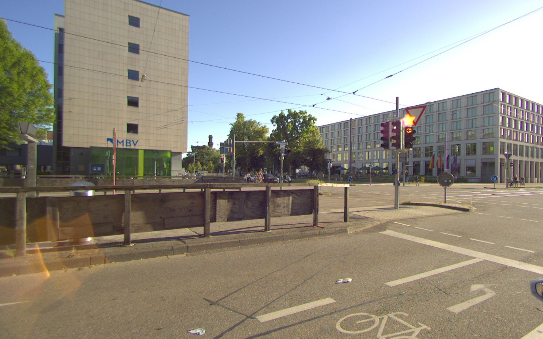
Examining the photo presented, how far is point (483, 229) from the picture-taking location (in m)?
7.35

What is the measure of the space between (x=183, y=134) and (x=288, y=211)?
35.1 metres

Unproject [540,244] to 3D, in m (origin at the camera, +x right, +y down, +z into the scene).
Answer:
(5.85, 1.53, 6.11)

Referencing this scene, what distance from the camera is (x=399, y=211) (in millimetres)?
9944

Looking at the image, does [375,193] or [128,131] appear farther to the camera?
[128,131]

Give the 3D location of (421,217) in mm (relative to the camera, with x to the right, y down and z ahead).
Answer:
(4745, 1436, 8952)

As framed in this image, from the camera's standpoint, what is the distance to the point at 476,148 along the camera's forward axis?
2875 inches

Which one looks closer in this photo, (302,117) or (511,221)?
(511,221)

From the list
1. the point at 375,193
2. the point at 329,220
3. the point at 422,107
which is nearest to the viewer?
the point at 329,220

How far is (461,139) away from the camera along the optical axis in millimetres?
76226

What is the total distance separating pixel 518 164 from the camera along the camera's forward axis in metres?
77.4

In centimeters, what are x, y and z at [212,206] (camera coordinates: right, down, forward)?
(-126, 69, 577)

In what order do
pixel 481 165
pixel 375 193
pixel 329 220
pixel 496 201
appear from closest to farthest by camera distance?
pixel 329 220
pixel 496 201
pixel 375 193
pixel 481 165

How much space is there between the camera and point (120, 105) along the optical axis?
34927mm

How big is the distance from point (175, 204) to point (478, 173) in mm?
87289

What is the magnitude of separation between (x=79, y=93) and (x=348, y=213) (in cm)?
3596

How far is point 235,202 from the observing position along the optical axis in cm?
604

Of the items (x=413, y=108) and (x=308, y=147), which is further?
(x=308, y=147)

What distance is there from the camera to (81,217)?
4.64 m

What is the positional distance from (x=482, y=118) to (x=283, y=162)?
52945 mm

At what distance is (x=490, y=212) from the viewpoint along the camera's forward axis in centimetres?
1056

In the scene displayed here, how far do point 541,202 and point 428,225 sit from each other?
11.4m

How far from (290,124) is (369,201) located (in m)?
51.1
